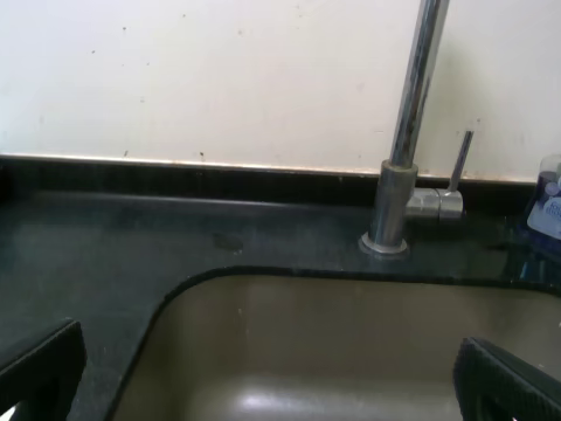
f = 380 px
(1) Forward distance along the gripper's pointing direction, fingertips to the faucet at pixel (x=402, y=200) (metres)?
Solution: That'd be 0.259 m.
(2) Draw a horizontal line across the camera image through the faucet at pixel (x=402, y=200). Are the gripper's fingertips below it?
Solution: Yes.
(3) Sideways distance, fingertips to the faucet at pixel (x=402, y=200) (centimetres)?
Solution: Approximately 11.1 cm to the right.
